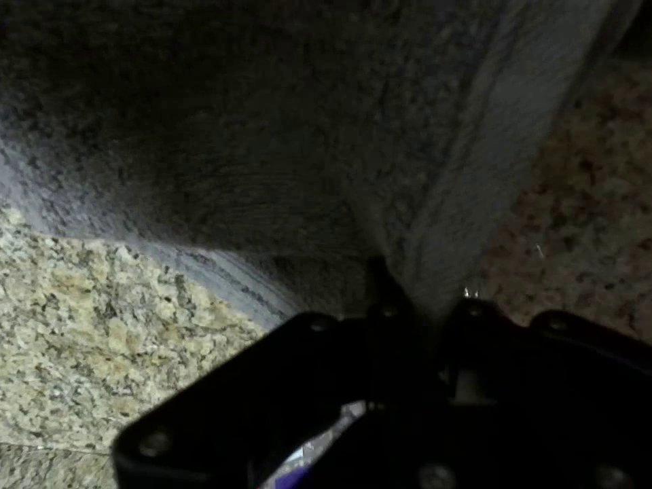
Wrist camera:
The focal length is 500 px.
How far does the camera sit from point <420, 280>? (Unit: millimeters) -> It's 150 millimeters away.
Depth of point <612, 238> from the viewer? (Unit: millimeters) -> It's about 240 millimeters away.
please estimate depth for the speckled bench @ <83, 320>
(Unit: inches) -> Around 11.8 inches.
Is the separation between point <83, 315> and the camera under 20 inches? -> yes
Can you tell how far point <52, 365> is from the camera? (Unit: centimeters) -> 32.7 centimeters or so.
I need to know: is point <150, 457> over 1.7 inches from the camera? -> yes
